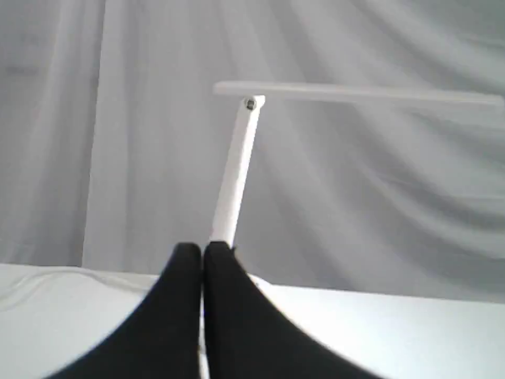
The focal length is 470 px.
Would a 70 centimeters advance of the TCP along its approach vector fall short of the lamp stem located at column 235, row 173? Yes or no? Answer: No
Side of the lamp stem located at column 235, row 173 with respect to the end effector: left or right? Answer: Easy: right.
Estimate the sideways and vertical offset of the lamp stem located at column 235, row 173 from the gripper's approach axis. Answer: Move the gripper 5.0 centimeters to the right and 13.7 centimeters down.
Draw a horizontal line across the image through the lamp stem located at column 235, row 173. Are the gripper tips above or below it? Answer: In the image, the gripper tips are below the lamp stem located at column 235, row 173.
